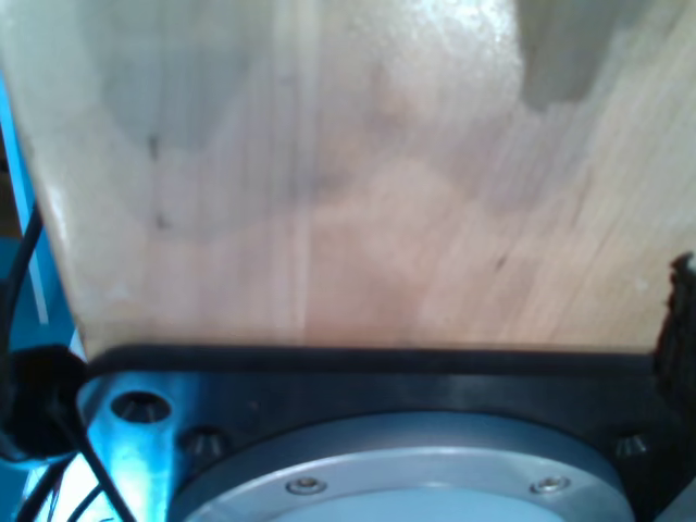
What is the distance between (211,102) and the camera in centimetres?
9.5

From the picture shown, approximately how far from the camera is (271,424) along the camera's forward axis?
0.141 m

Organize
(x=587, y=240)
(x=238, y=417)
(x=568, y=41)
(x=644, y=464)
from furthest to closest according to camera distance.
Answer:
1. (x=644, y=464)
2. (x=238, y=417)
3. (x=587, y=240)
4. (x=568, y=41)

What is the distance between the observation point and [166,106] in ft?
0.312

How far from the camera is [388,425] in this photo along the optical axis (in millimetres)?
134

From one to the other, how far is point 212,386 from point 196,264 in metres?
0.029

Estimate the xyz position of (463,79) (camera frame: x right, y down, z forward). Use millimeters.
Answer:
(17, -27, 95)

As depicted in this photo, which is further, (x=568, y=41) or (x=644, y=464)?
(x=644, y=464)

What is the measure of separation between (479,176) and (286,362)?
55mm

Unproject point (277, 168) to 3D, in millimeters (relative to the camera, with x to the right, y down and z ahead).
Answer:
(-11, -15, 104)

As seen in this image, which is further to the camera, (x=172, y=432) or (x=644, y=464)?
(x=644, y=464)

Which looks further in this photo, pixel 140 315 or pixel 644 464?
pixel 644 464

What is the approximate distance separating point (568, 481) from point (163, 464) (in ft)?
0.296

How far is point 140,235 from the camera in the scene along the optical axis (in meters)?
0.112

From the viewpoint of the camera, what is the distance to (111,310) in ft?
0.407

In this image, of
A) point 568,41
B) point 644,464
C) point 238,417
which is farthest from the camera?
point 644,464

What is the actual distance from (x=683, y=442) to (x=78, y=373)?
0.141 metres

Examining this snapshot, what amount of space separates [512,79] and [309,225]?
0.040m

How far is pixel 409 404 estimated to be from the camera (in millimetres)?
138

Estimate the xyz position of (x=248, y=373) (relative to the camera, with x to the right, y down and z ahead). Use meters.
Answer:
(-0.019, 0.021, 0.131)

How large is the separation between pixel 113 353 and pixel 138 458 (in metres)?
0.030

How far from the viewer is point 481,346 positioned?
0.138 meters

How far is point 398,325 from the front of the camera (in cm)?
13.2
